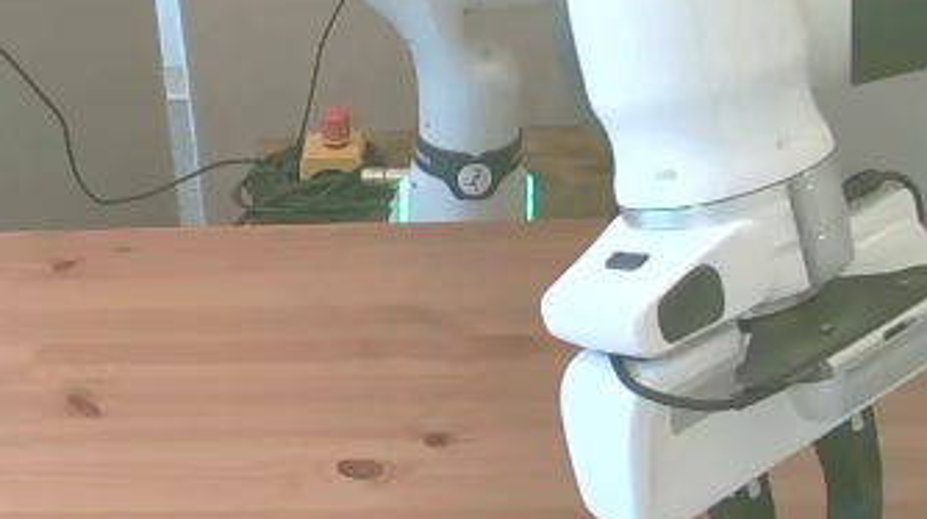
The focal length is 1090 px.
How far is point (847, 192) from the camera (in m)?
0.48
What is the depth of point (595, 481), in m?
0.45
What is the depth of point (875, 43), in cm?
47.1
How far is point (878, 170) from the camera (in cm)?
48.9
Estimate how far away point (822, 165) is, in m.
0.42
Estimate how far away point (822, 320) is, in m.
0.47
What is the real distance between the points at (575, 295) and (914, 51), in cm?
18.9
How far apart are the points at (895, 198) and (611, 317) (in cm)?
17.6
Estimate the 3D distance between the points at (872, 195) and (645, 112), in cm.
14.2
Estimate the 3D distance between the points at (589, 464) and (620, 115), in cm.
14.3
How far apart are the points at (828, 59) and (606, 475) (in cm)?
21.1
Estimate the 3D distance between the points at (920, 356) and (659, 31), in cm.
21.0
